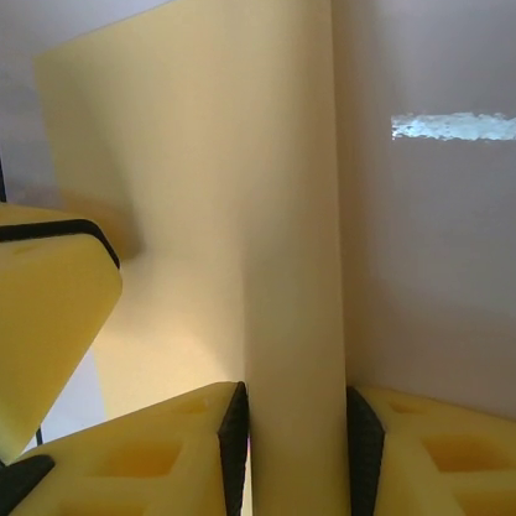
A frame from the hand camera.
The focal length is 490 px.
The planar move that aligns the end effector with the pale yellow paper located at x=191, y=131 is 2.0 cm to the left and 4.8 cm up.
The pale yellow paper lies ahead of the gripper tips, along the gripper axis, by 1.8 cm.
